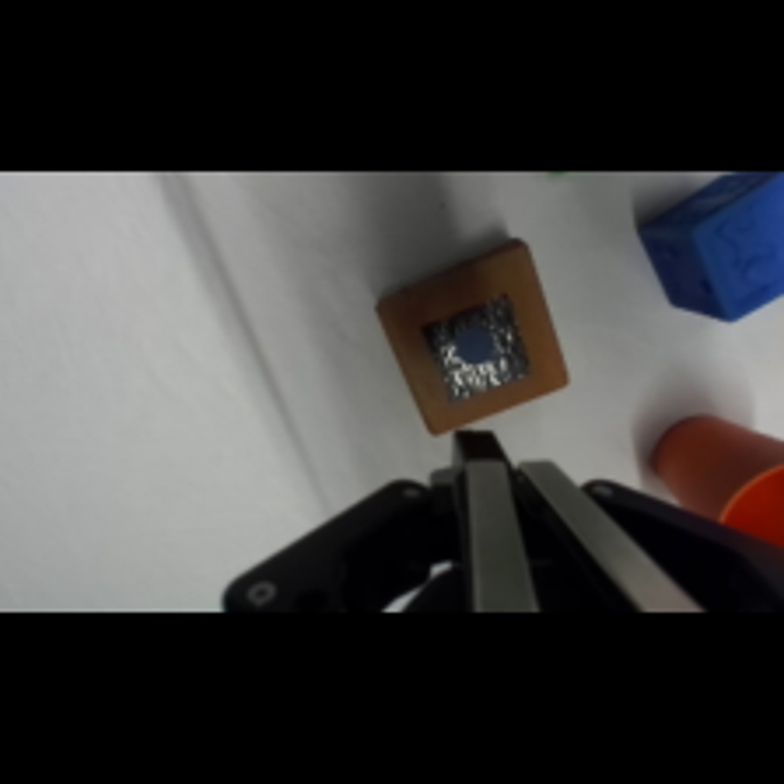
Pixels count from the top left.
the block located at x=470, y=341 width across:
89 millimeters
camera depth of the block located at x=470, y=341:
243 millimeters
